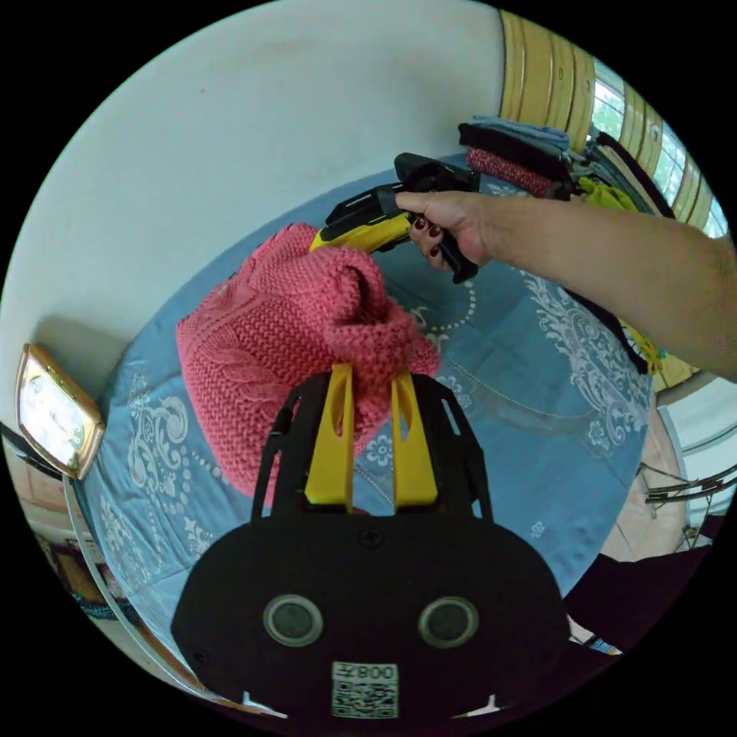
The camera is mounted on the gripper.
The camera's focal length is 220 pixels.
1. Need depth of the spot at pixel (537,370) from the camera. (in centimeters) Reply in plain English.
The spot at pixel (537,370) is at a depth of 31.5 centimeters.
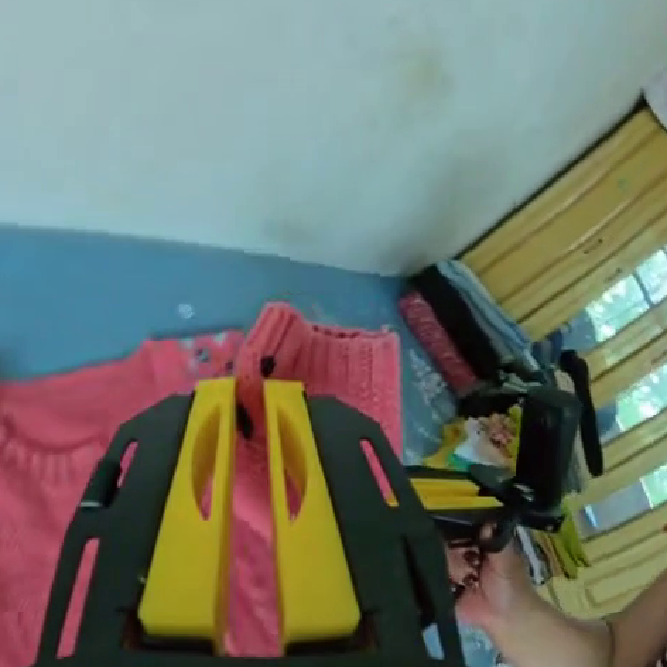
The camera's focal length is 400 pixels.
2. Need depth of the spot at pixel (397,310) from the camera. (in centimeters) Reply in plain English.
The spot at pixel (397,310) is at a depth of 111.2 centimeters.
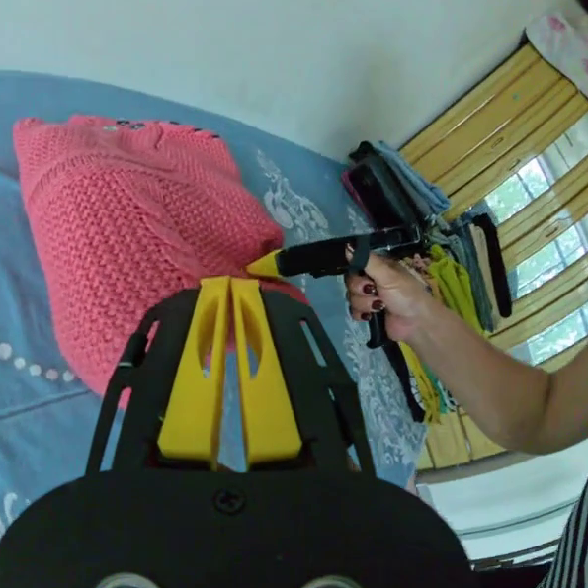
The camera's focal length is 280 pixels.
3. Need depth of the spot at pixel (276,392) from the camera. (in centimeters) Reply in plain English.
The spot at pixel (276,392) is at a depth of 7.7 centimeters.
